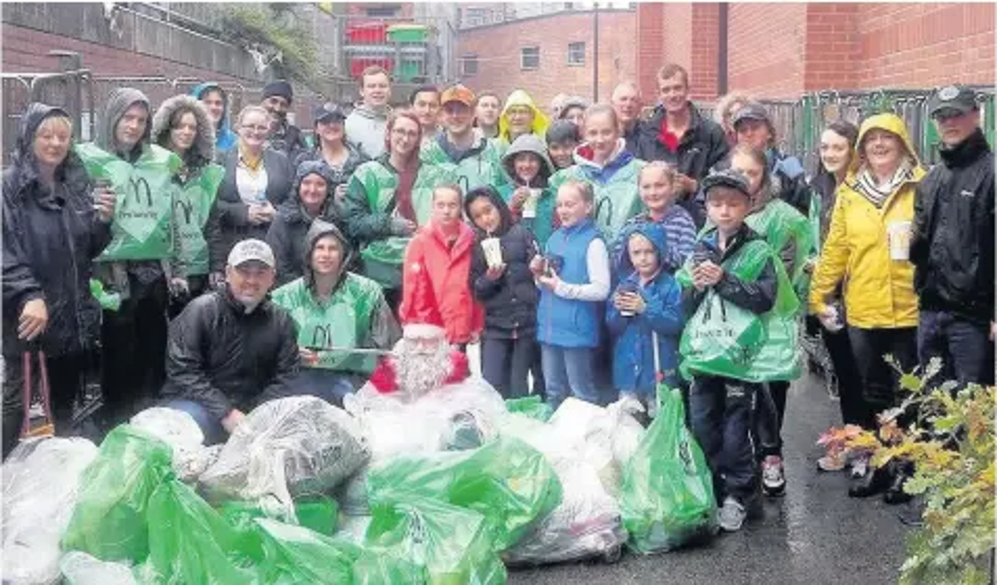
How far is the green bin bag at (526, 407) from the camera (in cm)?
635.9
